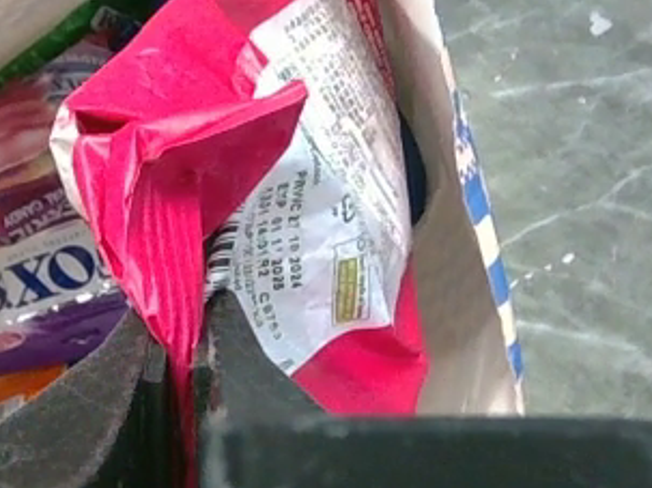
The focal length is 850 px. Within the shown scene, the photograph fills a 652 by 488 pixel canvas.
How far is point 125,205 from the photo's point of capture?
0.119 meters

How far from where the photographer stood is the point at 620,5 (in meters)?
0.486

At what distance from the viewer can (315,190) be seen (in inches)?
6.50

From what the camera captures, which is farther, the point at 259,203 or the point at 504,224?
the point at 504,224

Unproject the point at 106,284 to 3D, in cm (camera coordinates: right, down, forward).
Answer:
(-9.4, 1.7, 35.5)

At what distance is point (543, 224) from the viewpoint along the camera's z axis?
0.466 m

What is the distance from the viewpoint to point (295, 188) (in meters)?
0.161

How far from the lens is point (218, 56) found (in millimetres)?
153

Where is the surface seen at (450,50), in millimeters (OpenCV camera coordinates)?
(72, -114, 503)

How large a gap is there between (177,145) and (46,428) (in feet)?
0.179

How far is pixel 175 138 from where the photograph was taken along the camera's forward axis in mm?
125

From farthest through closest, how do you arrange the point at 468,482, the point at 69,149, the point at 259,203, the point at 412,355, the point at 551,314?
the point at 551,314
the point at 412,355
the point at 259,203
the point at 69,149
the point at 468,482

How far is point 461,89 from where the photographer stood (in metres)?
0.495

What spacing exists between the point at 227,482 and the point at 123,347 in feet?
0.259

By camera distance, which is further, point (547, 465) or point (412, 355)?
point (412, 355)

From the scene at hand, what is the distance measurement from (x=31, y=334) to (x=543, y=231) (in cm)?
26.9

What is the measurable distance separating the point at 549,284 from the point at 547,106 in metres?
0.100
